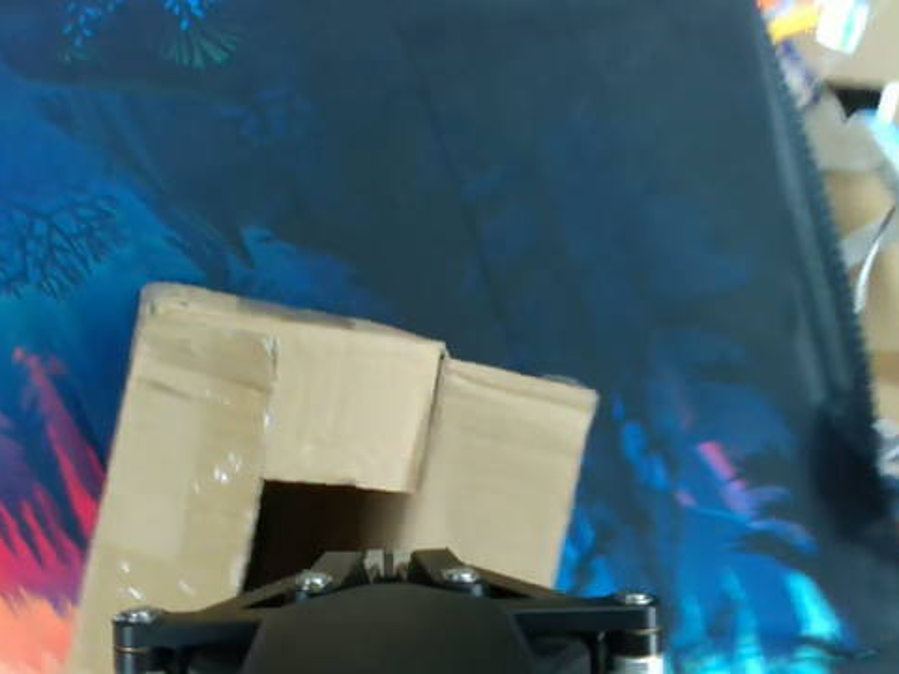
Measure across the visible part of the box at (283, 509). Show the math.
Real size: about 16.0 cm
Endpoints: (110, 475), (556, 565)
Apparent size = sqrt((556 - 110)^2 + (565 - 475)^2) = 455 px
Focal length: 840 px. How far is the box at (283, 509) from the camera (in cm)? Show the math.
Distance = focal length * real size / apparent size = 840 * 16.0 / 455 = 29.5 cm
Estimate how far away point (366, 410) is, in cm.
30.6
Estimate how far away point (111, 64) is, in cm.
40.0
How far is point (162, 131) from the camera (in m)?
0.409
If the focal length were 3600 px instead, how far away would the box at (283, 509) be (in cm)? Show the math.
Distance = focal length * real size / apparent size = 3600 * 16.0 / 455 = 126.6 cm
